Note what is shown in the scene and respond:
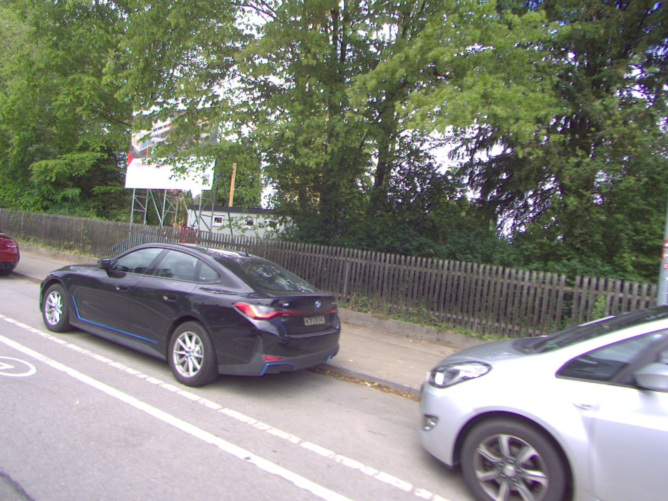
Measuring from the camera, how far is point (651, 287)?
22.4 ft

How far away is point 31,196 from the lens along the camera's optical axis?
16730mm

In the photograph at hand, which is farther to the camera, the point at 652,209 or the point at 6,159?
the point at 6,159

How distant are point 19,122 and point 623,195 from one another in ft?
64.9

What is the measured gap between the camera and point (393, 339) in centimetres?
743

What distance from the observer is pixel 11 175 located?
19087 millimetres

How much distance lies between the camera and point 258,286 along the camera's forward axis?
440cm

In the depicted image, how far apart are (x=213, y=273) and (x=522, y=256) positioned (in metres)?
6.23

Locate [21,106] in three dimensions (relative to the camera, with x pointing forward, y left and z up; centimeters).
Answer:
(1675, 1260, 560)

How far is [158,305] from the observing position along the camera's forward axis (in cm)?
471

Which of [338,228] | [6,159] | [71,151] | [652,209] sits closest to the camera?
[652,209]

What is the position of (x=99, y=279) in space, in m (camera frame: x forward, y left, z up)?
(5.38, 3.07, -0.37)

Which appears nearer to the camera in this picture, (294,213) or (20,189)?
(294,213)

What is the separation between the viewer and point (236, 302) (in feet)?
13.9

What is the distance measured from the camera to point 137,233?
1254cm

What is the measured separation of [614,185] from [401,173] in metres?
3.89

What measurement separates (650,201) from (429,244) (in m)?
3.59

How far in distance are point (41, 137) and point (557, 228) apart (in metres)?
18.6

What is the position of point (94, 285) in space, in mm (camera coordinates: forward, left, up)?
(5358, 3119, -439)

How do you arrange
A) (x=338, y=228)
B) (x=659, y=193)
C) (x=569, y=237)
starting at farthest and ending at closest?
(x=338, y=228)
(x=569, y=237)
(x=659, y=193)

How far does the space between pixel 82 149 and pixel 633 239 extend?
70.1 ft

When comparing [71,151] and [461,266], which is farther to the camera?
[71,151]

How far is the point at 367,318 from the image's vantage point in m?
8.19
